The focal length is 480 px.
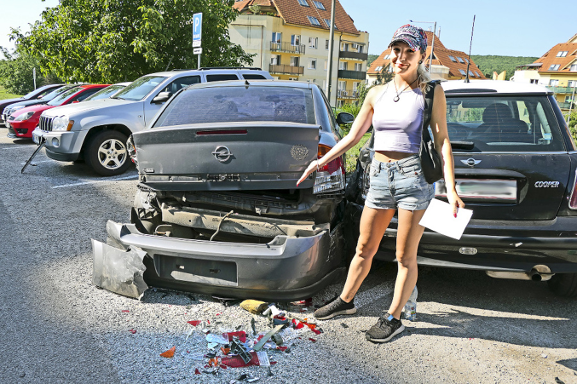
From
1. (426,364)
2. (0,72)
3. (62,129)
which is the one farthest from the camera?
(0,72)

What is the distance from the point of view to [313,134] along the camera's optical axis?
329 centimetres

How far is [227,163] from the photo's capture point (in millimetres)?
3332

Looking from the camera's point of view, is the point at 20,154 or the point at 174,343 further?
the point at 20,154

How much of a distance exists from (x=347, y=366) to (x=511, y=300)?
184 centimetres

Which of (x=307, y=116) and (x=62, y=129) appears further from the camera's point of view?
(x=62, y=129)

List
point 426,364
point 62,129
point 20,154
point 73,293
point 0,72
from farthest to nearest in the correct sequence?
point 0,72 → point 20,154 → point 62,129 → point 73,293 → point 426,364

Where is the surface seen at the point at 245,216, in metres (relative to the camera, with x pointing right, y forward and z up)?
(-0.32, 3.51, -0.18)

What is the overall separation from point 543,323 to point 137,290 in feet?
9.82

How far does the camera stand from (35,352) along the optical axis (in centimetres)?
290

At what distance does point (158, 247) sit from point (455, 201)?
2010mm

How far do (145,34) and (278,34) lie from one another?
45.6 metres

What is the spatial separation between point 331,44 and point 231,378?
14219 millimetres

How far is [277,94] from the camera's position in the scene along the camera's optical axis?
4.29 meters

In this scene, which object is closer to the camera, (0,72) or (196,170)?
(196,170)

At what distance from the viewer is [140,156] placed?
358 centimetres

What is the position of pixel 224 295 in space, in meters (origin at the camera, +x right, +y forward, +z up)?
(-0.47, 3.52, -0.75)

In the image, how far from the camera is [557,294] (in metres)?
4.01

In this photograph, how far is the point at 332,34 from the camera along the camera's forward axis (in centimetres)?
1545

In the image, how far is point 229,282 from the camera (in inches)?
132

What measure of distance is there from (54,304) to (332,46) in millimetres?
13498

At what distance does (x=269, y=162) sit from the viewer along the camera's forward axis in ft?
10.8

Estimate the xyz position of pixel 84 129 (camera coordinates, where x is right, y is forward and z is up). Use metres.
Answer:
(-3.57, 8.41, 1.09)
